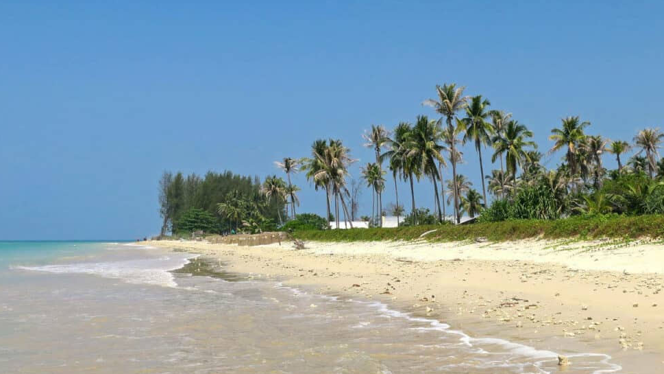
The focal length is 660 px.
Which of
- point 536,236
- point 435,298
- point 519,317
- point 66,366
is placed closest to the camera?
point 66,366

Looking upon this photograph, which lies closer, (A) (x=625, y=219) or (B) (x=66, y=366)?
(B) (x=66, y=366)

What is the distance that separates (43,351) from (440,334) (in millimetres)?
6281

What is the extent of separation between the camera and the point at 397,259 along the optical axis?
34.2 m

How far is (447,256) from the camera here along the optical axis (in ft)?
107

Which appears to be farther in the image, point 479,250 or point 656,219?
point 479,250

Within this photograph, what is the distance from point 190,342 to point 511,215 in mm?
36344

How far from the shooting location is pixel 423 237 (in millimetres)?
46599

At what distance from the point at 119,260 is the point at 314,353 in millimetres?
44246

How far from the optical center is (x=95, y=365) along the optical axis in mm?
9116

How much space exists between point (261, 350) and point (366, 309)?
16.6 ft

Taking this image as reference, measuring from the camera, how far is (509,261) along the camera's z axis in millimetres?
26545

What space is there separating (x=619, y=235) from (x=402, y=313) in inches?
609

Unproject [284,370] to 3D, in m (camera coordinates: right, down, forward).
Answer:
(-0.61, 2.31, 8.45)

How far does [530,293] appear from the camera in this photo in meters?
15.4

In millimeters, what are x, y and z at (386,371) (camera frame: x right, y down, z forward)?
(646, 2214, 8107)

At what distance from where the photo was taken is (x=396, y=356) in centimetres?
908

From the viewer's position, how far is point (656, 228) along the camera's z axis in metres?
24.2

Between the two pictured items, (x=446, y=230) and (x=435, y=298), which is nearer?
(x=435, y=298)

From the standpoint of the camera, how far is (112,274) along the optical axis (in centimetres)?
3134

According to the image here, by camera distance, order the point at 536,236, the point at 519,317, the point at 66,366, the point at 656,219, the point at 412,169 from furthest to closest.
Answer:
the point at 412,169 → the point at 536,236 → the point at 656,219 → the point at 519,317 → the point at 66,366

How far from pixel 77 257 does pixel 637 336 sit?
56740 mm

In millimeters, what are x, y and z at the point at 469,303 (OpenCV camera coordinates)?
(2926, 2486, 14424)
